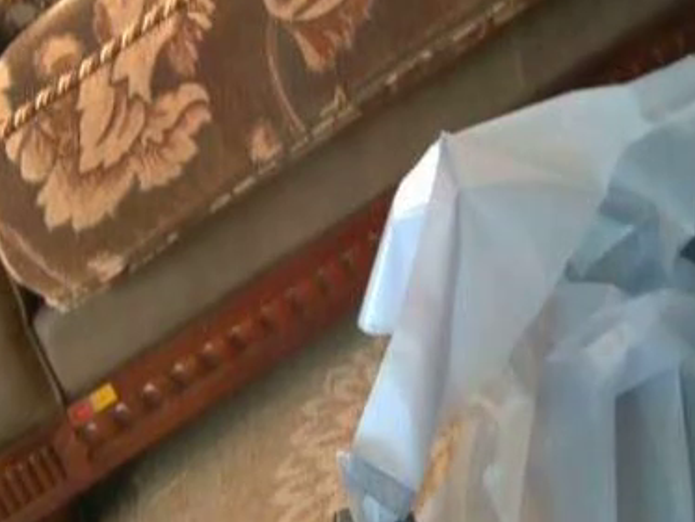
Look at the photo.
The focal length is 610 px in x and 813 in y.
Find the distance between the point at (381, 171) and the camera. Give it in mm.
About 800mm.
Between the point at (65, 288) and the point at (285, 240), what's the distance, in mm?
About 262mm.
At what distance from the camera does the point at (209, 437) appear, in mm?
About 878mm.
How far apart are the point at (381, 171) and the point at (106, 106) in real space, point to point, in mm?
About 342mm.
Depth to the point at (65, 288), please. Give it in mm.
About 638mm.
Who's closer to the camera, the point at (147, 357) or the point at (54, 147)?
The point at (54, 147).
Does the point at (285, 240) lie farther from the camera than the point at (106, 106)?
Yes.
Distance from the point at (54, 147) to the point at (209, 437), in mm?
About 399mm.
